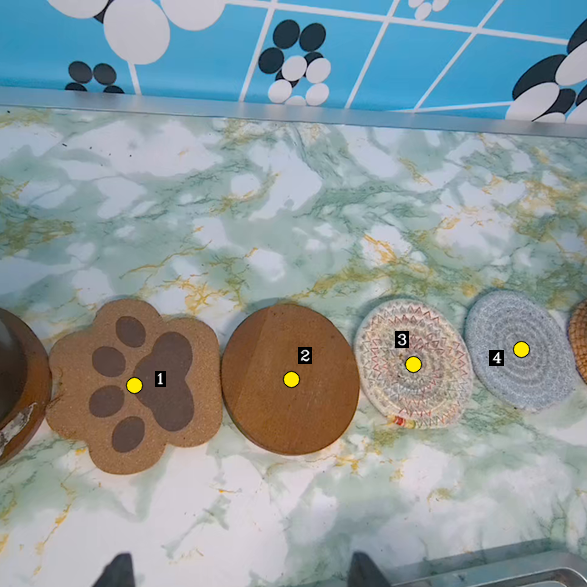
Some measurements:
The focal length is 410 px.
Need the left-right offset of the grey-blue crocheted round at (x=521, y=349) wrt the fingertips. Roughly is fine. 26 centimeters to the right.
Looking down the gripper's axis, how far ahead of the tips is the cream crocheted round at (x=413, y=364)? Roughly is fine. ~23 centimeters.
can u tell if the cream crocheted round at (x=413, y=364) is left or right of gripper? Right.
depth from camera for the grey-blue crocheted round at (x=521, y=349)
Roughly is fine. ~36 centimeters.
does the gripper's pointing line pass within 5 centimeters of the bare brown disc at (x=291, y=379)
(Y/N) N.
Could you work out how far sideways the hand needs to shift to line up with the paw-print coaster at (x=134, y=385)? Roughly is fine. 7 centimeters to the left.
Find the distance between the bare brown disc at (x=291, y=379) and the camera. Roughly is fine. ~31 centimeters.
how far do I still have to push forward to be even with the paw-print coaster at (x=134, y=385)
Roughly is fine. ~19 centimeters.
